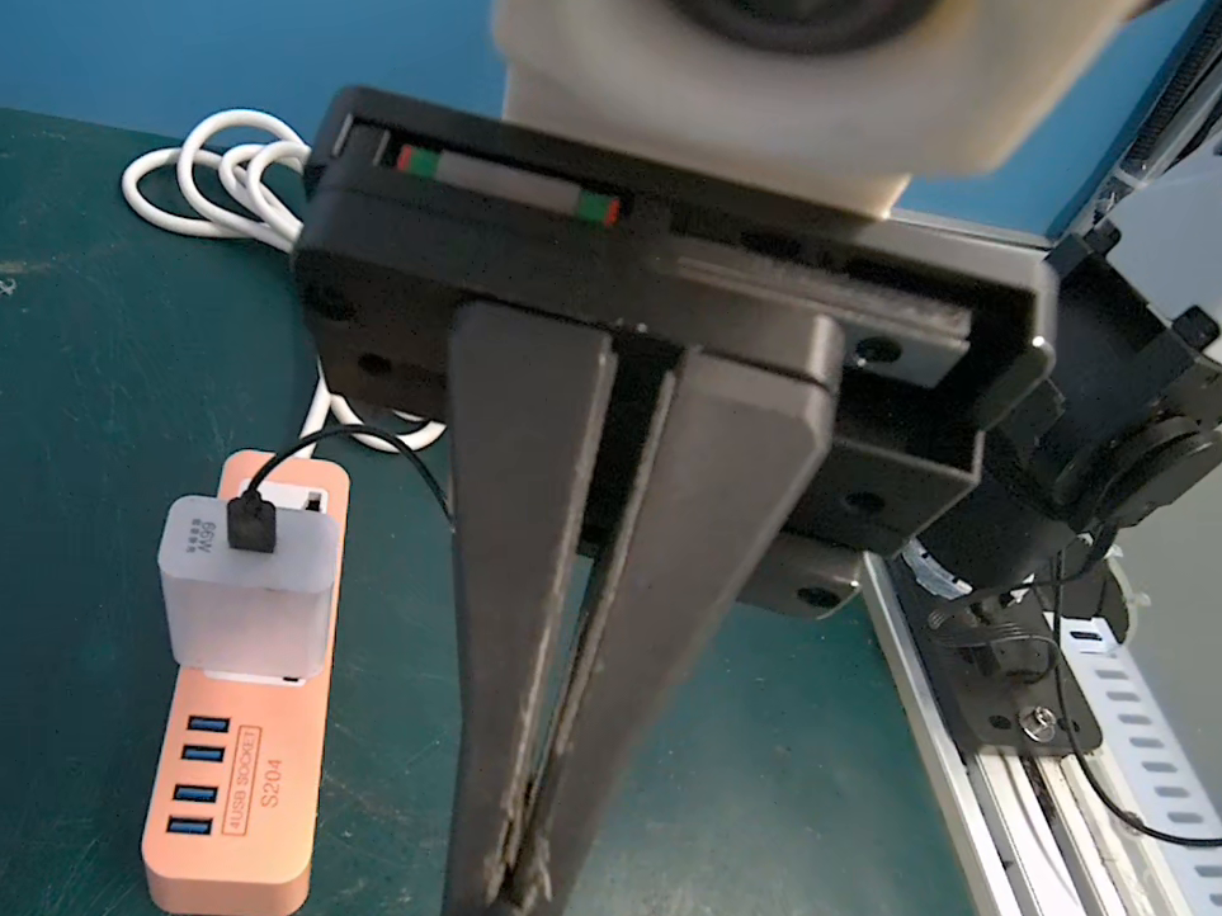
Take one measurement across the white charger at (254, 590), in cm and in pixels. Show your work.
Real size ≈ 4.9 cm
Edges: (163, 586), (332, 594)
Size in pixels = √((332 − 163)² + (594 − 586)²) = 169 px
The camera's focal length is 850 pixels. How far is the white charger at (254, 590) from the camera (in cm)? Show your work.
Depth = focal length × real size / size in pixels = 850 × 4.9 / 169 = 24.6 cm
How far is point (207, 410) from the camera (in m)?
0.37
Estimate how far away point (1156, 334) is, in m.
0.29
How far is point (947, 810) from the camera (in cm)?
34.6
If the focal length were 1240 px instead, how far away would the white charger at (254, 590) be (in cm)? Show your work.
Depth = focal length × real size / size in pixels = 1240 × 4.9 / 169 = 36.0 cm
